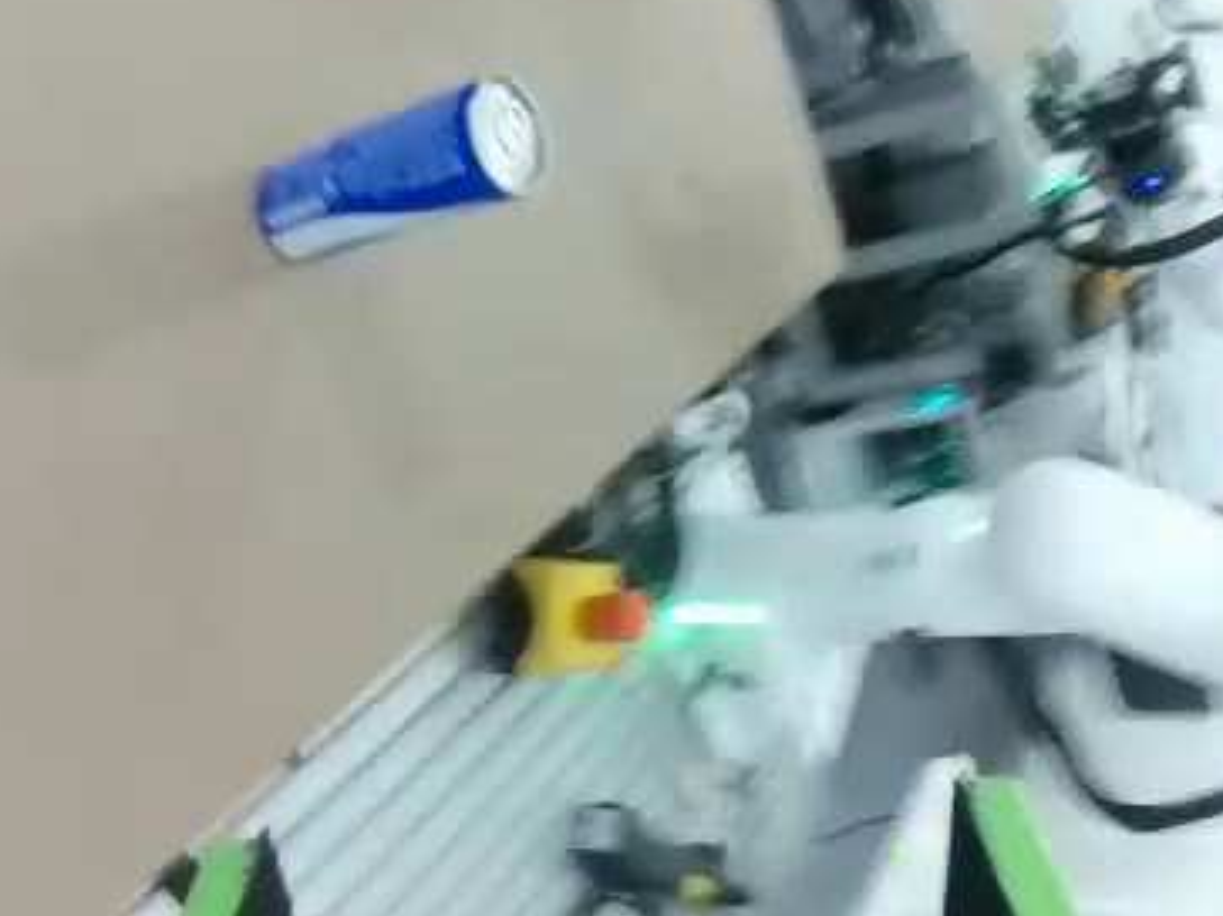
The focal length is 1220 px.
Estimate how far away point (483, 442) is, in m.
0.654
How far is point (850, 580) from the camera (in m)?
0.919
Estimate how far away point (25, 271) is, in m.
0.443
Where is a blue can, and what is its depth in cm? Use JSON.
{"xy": [456, 149], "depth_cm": 47.3}
